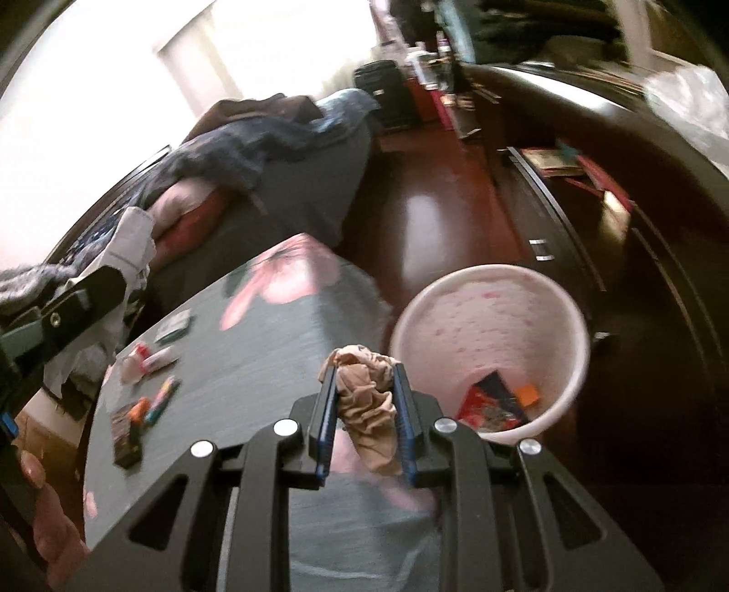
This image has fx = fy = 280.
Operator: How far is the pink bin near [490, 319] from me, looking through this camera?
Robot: 398 millimetres
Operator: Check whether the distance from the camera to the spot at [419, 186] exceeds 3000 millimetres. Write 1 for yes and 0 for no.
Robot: 0
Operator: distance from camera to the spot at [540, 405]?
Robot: 385 millimetres
